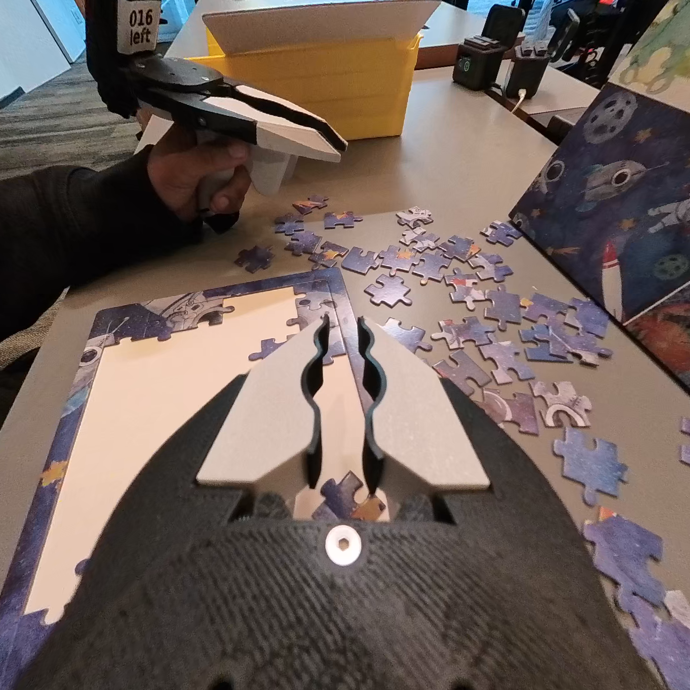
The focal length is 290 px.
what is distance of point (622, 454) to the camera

17.1 centimeters

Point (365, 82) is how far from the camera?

36.1 centimeters

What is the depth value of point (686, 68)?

18.3 centimeters

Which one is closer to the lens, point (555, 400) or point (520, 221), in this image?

point (555, 400)

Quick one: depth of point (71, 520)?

16.2 centimeters

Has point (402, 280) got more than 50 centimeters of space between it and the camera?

no

